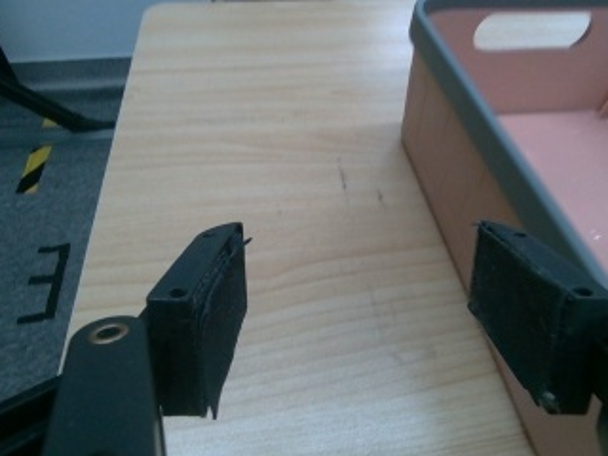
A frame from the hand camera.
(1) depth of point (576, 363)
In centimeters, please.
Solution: 7.0 centimeters
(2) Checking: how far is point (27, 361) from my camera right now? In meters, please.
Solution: 0.779 meters
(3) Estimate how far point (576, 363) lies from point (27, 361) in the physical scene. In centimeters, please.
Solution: 93.2 centimeters
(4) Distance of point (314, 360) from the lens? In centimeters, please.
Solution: 19.1 centimeters
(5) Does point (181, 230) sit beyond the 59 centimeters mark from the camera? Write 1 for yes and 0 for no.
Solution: 0
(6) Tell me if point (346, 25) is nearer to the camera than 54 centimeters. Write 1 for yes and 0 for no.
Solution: 1
